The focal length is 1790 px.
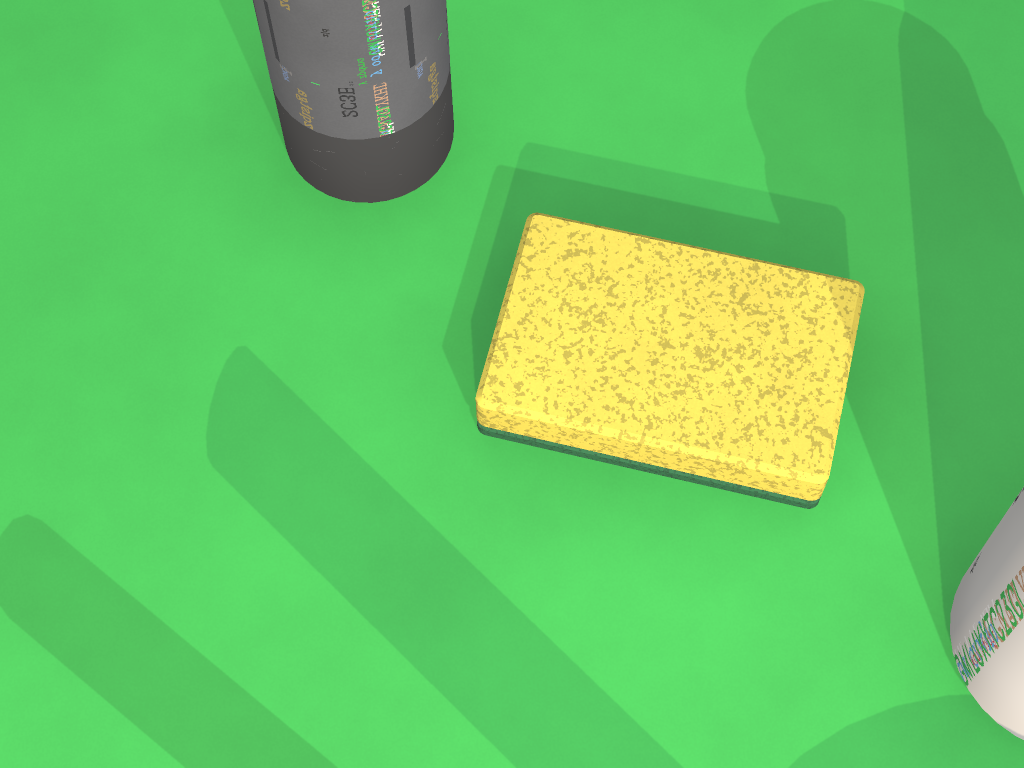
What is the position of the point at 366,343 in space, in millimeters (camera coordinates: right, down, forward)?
(-48, -13, 596)

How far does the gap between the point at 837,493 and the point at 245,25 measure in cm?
27.2

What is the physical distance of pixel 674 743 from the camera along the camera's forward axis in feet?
1.764

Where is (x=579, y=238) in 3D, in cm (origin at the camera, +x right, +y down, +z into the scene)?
(2.2, -4.8, 58.4)

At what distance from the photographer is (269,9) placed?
1.755ft

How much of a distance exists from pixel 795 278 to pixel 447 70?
0.133 m

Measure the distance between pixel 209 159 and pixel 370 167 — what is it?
0.065 m

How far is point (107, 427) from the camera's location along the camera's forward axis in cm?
58.3

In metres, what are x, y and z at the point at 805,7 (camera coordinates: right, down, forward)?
(0.107, -0.137, 0.653)

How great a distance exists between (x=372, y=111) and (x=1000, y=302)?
0.219 metres

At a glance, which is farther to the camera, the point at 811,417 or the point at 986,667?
the point at 811,417

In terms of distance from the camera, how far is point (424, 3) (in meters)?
0.539

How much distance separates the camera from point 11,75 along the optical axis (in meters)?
0.643

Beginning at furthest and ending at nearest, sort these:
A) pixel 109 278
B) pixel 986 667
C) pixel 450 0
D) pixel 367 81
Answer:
pixel 450 0 > pixel 109 278 > pixel 367 81 > pixel 986 667

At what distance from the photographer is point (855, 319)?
572 mm

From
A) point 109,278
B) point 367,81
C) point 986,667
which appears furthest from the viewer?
point 109,278

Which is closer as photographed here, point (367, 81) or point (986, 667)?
point (986, 667)

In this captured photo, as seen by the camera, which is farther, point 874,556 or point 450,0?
point 450,0

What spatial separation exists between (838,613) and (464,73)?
234 millimetres

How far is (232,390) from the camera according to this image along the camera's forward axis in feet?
1.931

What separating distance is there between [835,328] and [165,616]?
0.230 m

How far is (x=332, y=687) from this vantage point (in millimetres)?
546

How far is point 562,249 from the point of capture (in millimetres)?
583
